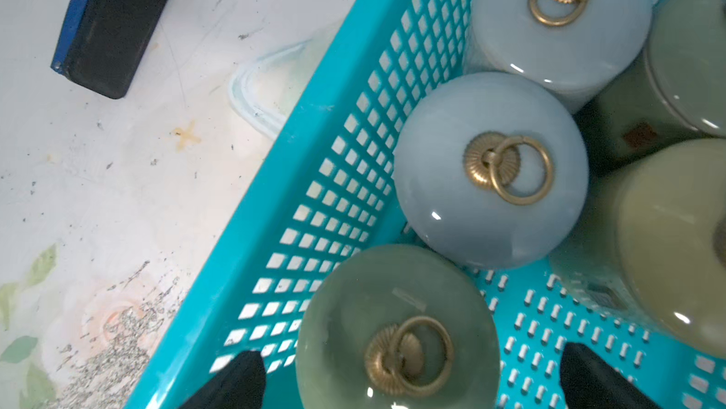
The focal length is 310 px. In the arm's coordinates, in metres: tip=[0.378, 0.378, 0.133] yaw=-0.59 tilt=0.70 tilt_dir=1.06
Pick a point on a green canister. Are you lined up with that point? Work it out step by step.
Green canister: pixel (701, 247)
Spot straight below the gripper: (405, 344)
Gap right in the picture: about 0.108 m
Gap up in the picture: about 0.031 m
Picture right, in the arm's axes = (cos(yaw), sin(yaw)) = (cos(-0.59), sin(-0.59)) = (0.831, -0.556)
Picture up, in the arm's axes = (-sin(yaw), cos(yaw)) = (0.556, 0.831)
Move = gap right * picture right + gap up * picture up = 0.108 * (0.831, -0.556) + 0.031 * (0.556, 0.831) = (0.107, -0.034) m
New position = tip + move = (0.378, 0.378) + (0.107, -0.034) = (0.485, 0.344) m
Length of the move = sqrt(0.107^2 + (-0.034)^2) = 0.112 m
Lined up (within 0.02 m)? 0.112 >= 0.02, so no
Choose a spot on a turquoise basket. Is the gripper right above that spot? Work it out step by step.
Turquoise basket: pixel (318, 209)
Spot straight below the gripper: (405, 344)
Gap right in the picture: about -0.042 m
Gap up in the picture: about 0.048 m
Picture right, in the arm's axes = (cos(yaw), sin(yaw)) = (cos(-0.59), sin(-0.59)) = (0.831, -0.556)
Picture up, in the arm's axes = (-sin(yaw), cos(yaw)) = (0.556, 0.831)
Move = gap right * picture right + gap up * picture up = -0.042 * (0.831, -0.556) + 0.048 * (0.556, 0.831) = (-0.008, 0.063) m
New position = tip + move = (0.378, 0.378) + (-0.008, 0.063) = (0.370, 0.441) m
Length of the move = sqrt((-0.008)^2 + 0.063^2) = 0.064 m
Lined up (within 0.02 m)? 0.064 >= 0.02, so no
